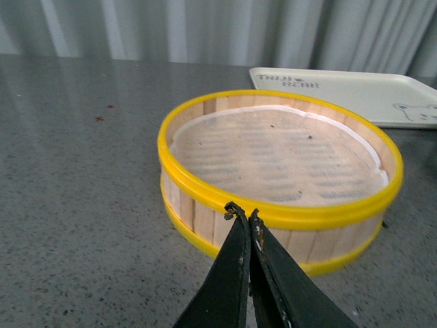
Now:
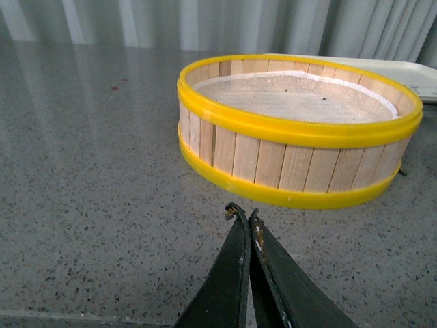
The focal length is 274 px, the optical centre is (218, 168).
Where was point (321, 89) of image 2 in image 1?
[307, 124]
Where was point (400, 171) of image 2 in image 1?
[382, 224]
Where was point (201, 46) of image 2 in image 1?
[189, 58]
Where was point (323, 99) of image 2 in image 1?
[309, 137]
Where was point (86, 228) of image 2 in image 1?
[65, 312]
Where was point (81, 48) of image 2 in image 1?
[66, 63]
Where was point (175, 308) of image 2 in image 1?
out of view
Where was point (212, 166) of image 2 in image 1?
[193, 232]
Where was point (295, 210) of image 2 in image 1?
hidden
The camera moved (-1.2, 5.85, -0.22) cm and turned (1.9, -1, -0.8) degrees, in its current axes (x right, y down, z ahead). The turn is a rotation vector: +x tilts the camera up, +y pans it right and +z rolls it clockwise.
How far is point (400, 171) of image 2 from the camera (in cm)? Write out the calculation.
In image 1: (382, 224)
Lens distortion: small
With the camera's turn undone = (382, 224) rotated by (-1.9, 1, 0.8) degrees = (389, 237)
Shift in y = 237 - 171 = 66 px
Pixels from centre = 237 - 168 = 69 px
Depth = (focal length * move down - pixels from centre * move ahead) / shift = (274 * 5.85 - 69 * (-0.22)) / 66 = (1602.9 - (-15.18)) / 66 = 1618.08 / 66 = 24.5 cm
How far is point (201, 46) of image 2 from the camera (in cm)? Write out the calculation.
In image 1: (189, 58)
Lens distortion: small
With the camera's turn undone = (189, 58) rotated by (-1.9, 1, 0.8) degrees = (196, 68)
Shift in y = 68 - 46 = 22 px
Pixels from centre = 68 - 168 = -100 px
Depth = (focal length * move down - pixels from centre * move ahead) / shift = (274 * 5.85 - (-100) * (-0.22)) / 22 = (1602.9 - 22) / 22 = 1580.9 / 22 = 71.9 cm
